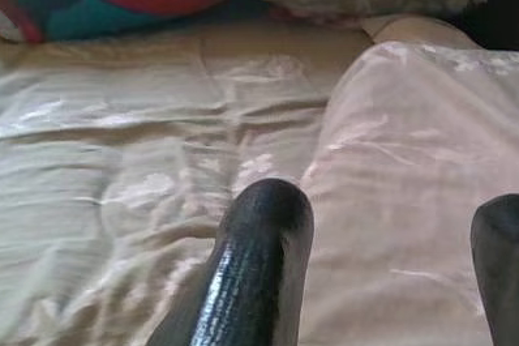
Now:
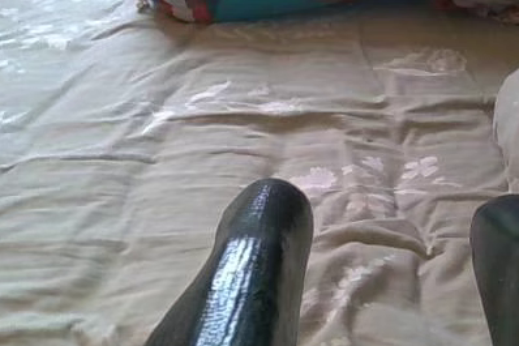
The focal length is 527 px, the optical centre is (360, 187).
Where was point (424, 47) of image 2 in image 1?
[263, 55]
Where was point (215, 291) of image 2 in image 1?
on the gripper
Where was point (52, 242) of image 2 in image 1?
out of view
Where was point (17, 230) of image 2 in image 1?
out of view
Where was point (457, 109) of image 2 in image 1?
[292, 109]
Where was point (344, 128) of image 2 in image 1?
[182, 135]
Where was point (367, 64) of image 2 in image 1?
[207, 74]
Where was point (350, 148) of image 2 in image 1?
[187, 153]
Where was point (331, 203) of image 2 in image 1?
[167, 204]
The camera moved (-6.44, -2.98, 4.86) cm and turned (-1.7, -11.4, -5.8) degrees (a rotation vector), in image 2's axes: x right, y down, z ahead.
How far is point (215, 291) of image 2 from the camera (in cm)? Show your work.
In image 1: it moves with the camera, so can't triangulate
Depth by eye ≈ 6.5 cm
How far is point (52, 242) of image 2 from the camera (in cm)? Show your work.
In image 1: out of view, so can't triangulate
Depth by eye ≈ 48.9 cm
